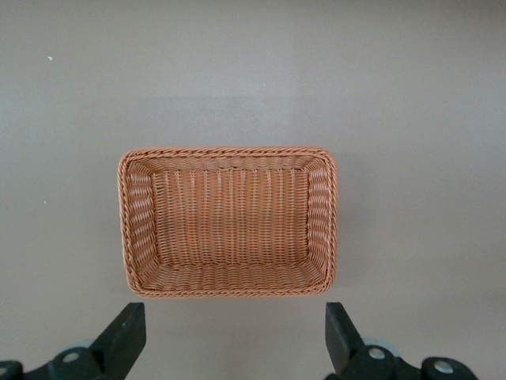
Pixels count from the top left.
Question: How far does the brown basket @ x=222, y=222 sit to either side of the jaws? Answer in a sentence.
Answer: The sideways correction needed to align the end effector with the brown basket is 4.9 cm left.

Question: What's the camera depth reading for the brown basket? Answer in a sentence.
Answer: The brown basket appears at a camera distance of 54.4 cm.

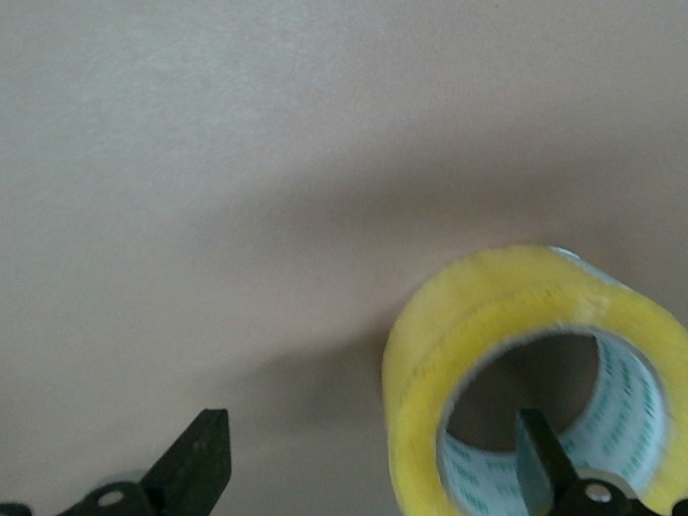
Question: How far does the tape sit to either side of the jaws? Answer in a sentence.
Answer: The sideways correction needed to align the end effector with the tape is 9.5 cm right.

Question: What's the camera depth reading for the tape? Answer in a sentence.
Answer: The tape appears at a camera distance of 18.3 cm.

